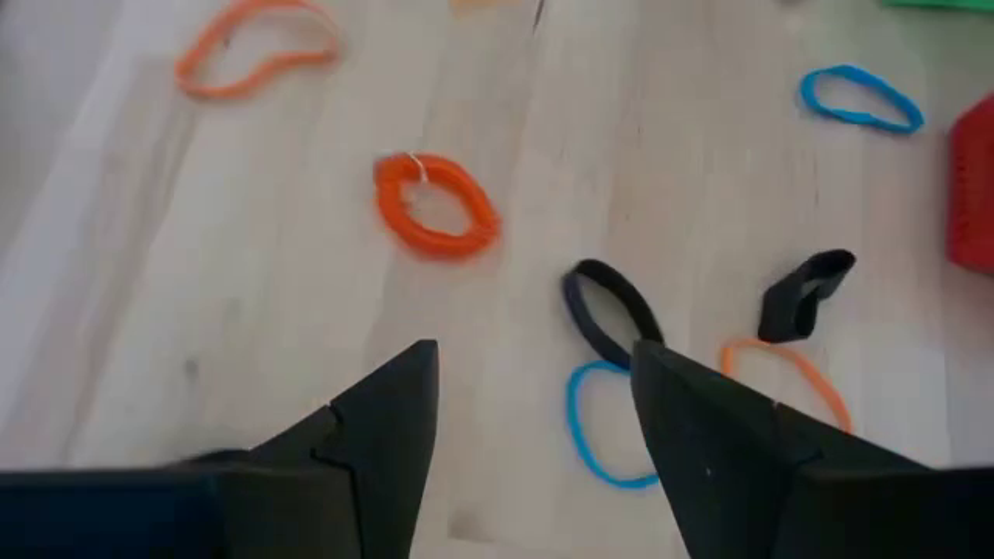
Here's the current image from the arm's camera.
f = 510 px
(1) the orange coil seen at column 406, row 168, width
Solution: around 55 mm
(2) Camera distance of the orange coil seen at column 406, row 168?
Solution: around 222 mm
